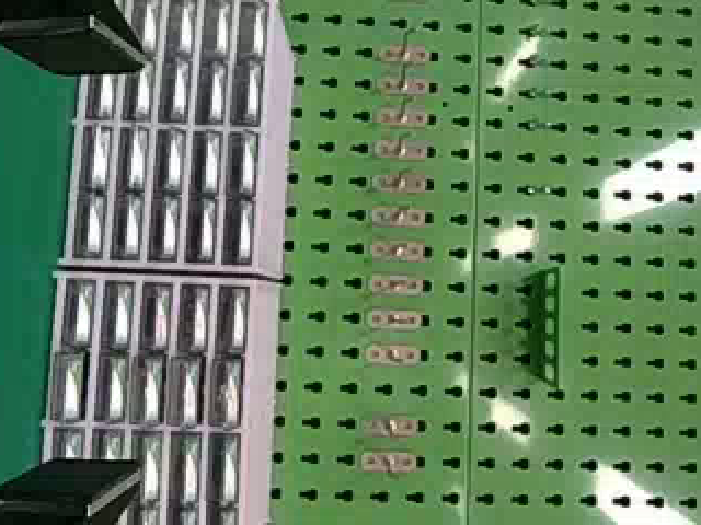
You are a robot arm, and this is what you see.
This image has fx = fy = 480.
With the surface at (x=237, y=75) set to zero depth, the surface at (x=458, y=316) sits at 114 millimetres.
The segment joining the surface at (x=340, y=171) and the surface at (x=458, y=316) has a length of 272 millimetres.
The estimated depth of the surface at (x=522, y=351) from the camera is 666 millimetres.
